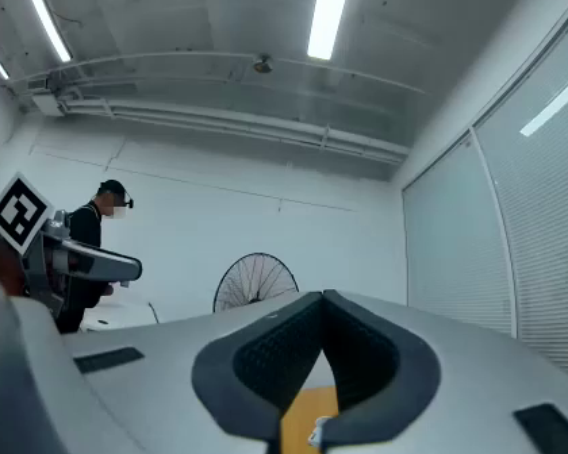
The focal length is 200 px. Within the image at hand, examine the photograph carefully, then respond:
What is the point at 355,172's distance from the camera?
8.315 ft

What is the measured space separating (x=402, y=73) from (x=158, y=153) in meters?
3.429

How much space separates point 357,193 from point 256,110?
189.1 cm

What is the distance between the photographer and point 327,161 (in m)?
2.603

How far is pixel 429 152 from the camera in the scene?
5.131ft

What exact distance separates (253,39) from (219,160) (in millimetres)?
1590

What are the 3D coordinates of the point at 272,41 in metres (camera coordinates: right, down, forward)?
(-0.238, -2.169, 1.843)

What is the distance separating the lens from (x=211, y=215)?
237.1 cm

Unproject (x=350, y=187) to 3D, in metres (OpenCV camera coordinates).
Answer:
(0.844, -0.498, 2.449)

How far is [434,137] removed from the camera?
1468mm

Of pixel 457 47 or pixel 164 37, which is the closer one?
pixel 457 47

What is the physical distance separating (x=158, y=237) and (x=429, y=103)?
3371mm

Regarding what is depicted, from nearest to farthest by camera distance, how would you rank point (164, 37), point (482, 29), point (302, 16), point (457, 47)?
point (482, 29)
point (457, 47)
point (302, 16)
point (164, 37)

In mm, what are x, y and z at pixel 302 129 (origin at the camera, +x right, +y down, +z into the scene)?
(170, -1036, 1996)

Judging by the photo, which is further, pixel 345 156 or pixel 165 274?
pixel 345 156

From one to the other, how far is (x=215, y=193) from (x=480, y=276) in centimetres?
265.0

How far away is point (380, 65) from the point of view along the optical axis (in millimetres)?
1775

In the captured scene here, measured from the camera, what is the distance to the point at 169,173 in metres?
2.535

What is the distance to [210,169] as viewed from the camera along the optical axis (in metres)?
2.554

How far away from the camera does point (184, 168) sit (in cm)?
256.0

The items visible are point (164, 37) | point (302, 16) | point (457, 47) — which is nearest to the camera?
point (457, 47)

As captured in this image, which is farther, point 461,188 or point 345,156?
point 345,156

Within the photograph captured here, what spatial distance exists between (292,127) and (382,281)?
1906 millimetres
